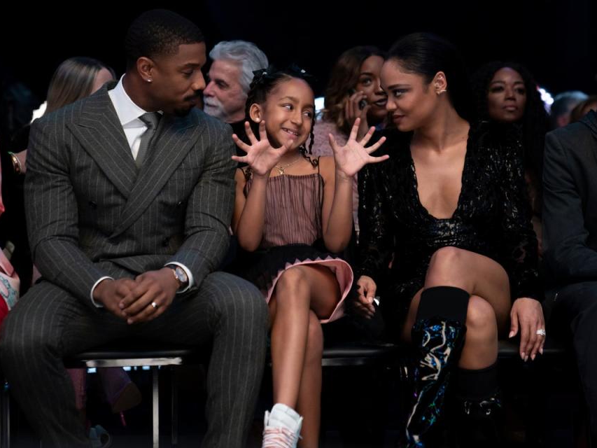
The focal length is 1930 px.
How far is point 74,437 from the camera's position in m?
5.92

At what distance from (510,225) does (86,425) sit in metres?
1.81

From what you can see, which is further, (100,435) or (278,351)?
(100,435)

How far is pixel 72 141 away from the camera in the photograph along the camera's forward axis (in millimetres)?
6461

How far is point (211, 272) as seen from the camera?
6373 millimetres

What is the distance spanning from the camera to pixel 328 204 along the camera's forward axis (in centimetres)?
698

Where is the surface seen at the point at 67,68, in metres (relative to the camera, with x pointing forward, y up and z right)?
(8.77, 0.71, -1.05)

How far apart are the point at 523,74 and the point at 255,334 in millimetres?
4859

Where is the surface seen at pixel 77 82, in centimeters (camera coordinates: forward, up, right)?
(871, 64, -100)

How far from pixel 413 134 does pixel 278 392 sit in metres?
1.79

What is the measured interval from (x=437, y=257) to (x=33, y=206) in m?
1.35

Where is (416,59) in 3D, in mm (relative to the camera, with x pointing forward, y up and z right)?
(7038, 600, 430)

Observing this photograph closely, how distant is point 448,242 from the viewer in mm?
6843

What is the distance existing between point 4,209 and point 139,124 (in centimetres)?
56

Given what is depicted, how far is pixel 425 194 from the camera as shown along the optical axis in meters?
7.05

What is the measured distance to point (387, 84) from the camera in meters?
7.09

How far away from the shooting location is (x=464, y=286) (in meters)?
6.25

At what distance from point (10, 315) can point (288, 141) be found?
1.49 meters

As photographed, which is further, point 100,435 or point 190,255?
point 100,435

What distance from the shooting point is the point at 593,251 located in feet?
22.2
